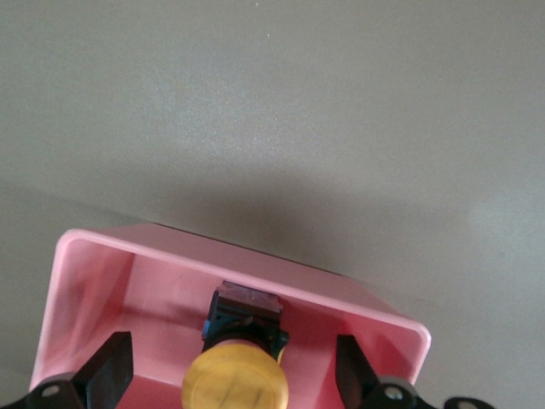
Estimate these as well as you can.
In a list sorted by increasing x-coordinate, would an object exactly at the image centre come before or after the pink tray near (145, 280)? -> after
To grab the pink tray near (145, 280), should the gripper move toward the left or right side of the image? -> left
